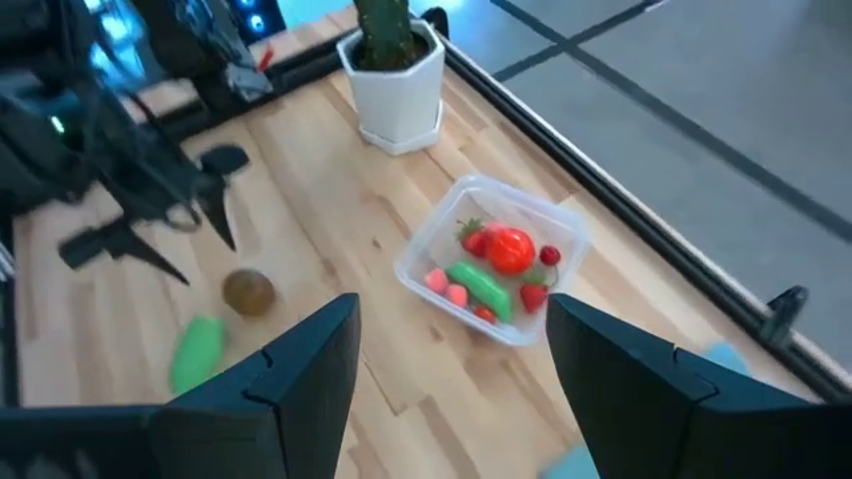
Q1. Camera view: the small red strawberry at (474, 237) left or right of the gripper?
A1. Right.

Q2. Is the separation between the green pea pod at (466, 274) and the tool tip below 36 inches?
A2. Yep.

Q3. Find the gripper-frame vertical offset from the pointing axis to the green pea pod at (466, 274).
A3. Down 6.2 inches.

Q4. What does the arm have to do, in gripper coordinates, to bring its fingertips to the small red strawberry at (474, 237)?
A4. Right 1.9 inches, down 5.0 inches, forward 15.5 inches.

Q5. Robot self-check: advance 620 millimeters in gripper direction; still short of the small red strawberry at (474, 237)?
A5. Nope.

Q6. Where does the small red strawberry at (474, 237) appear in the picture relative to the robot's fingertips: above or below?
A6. Above.

